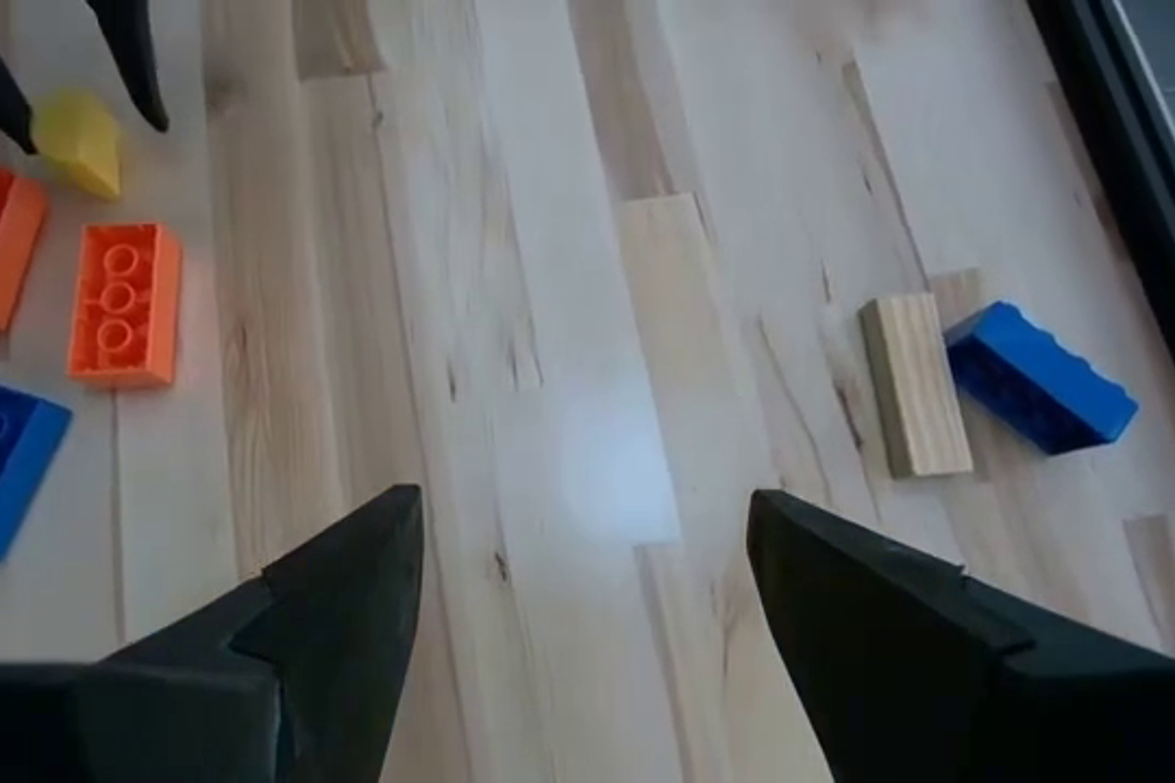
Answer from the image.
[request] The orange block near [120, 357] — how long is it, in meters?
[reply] 0.067 m
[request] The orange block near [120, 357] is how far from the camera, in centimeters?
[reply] 27.6 cm
